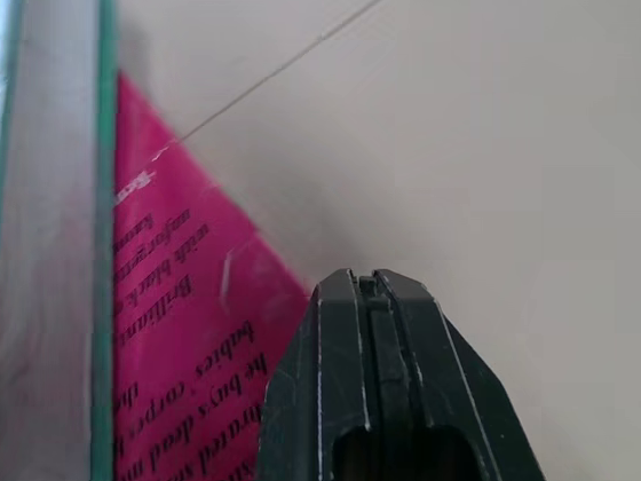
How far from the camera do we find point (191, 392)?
107 millimetres

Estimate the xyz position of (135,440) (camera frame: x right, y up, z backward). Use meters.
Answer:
(-0.044, -0.047, -0.106)

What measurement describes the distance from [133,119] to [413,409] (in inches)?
5.73

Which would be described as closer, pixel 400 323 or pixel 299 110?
pixel 400 323

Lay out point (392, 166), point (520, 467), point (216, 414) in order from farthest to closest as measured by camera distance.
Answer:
point (392, 166) > point (216, 414) > point (520, 467)

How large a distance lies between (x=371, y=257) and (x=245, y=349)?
43mm

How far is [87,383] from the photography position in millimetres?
106

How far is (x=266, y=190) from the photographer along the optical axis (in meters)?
0.143

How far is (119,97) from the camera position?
0.551ft

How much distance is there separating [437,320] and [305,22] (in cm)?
14.6

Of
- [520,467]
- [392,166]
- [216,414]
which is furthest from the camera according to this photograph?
[392,166]

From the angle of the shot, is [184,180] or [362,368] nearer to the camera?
[362,368]

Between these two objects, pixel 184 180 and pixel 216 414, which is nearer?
pixel 216 414

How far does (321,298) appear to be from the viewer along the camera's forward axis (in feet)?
0.245

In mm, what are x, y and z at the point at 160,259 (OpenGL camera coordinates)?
(-46, -5, -129)

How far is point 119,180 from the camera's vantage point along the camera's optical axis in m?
0.145

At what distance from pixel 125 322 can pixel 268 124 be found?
8.1cm

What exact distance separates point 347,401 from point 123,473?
75mm

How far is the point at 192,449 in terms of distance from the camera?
10.3 cm

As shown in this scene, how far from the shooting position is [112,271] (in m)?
0.127

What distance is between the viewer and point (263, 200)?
14.0 centimetres

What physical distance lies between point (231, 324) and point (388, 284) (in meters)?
0.050

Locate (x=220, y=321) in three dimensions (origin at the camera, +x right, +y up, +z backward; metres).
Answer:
(-0.026, -0.021, -0.115)
